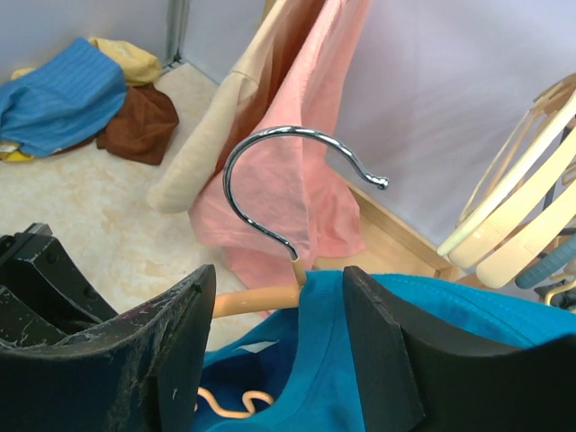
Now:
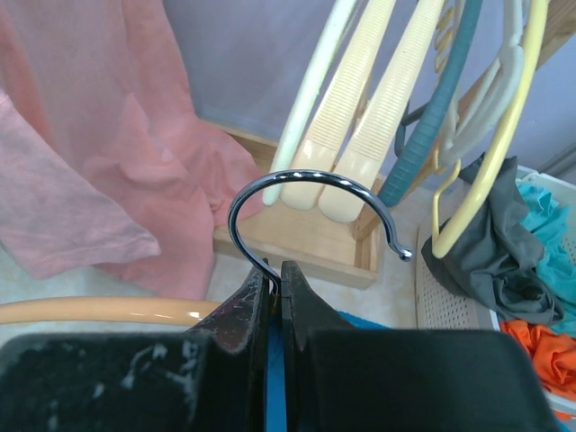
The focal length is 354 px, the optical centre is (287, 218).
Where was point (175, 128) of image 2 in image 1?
[308, 165]
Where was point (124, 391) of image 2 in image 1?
on the gripper
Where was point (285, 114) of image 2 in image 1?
[392, 184]
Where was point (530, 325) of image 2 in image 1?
out of view
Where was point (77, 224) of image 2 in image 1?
[265, 216]
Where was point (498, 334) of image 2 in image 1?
on the gripper
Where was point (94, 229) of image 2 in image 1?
[274, 224]
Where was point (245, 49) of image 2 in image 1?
[384, 123]
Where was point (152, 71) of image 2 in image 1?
[314, 118]
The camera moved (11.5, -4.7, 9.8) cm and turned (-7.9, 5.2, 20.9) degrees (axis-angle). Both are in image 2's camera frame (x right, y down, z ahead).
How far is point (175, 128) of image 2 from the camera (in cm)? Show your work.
Same point in image 1: (308, 165)
Lens distortion: small
With the camera's turn undone = (308, 165) rotated by (7.9, -5.2, -20.9) degrees = (247, 116)
Disparity in x = 247 - 175 = 72 px
Pixels from centre = 247 - 287 = -40 px
Depth = (focal length * move right - pixels from centre * move ahead) / disparity = (354 * 11.5 - (-40) * 9.8) / 72 = (4071 - (-392)) / 72 = 4463 / 72 = 62.0 cm
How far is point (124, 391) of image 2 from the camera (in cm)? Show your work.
Same point in image 1: it moves with the camera, so can't triangulate
Depth by eye: about 3.1 cm
